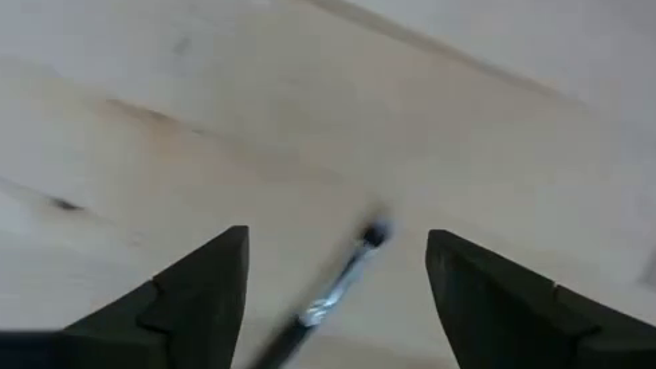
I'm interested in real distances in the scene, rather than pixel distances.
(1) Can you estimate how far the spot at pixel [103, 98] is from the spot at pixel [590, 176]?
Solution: Estimated: 14.2 centimeters.
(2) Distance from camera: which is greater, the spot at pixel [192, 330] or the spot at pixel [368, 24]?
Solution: The spot at pixel [368, 24] lies farther out.
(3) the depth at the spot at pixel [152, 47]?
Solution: I'd say 10.6 centimeters.
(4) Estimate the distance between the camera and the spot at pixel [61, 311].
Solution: I'd say 12.6 centimeters.
